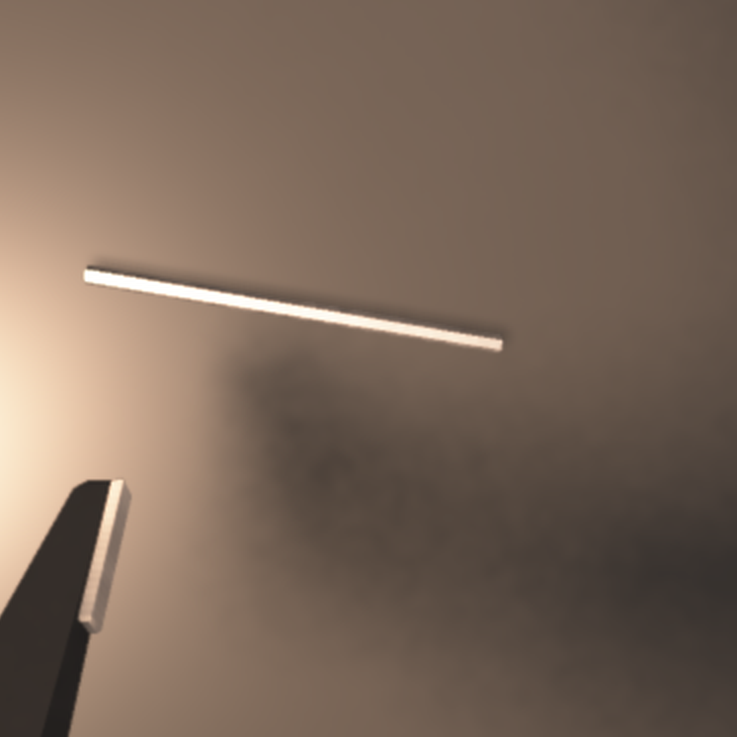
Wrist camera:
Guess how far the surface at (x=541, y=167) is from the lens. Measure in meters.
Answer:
0.147 meters
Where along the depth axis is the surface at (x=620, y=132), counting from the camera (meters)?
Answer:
0.147 meters
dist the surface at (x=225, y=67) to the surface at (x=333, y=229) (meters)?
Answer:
0.032 meters
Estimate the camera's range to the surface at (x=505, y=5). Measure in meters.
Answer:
0.141 meters
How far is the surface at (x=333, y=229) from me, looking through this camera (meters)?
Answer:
0.147 meters
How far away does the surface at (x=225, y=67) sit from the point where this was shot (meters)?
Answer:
0.139 meters
